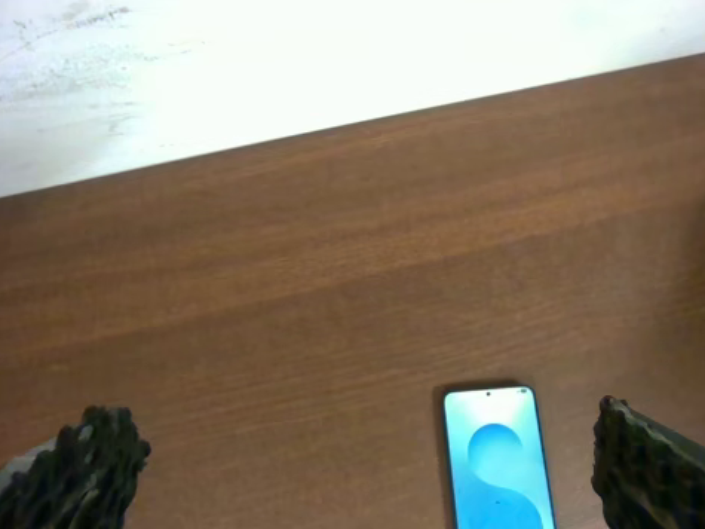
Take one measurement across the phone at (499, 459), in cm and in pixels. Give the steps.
Real size ≈ 7.4 cm
Edges: (450, 466), (544, 454)
Size in pixels = sqrt((544 - 450)^2 + (466 - 454)^2) = 95 px
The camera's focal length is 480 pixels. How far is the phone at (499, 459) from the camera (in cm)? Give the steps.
Distance from the camera = focal length * real size / size in pixels = 480 * 7.4 / 95 = 37.4 cm
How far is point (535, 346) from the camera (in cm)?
40.5
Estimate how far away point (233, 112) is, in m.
0.402
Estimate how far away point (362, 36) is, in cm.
35.6
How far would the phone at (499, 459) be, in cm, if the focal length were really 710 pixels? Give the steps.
Distance from the camera = focal length * real size / size in pixels = 710 * 7.4 / 95 = 55.3 cm
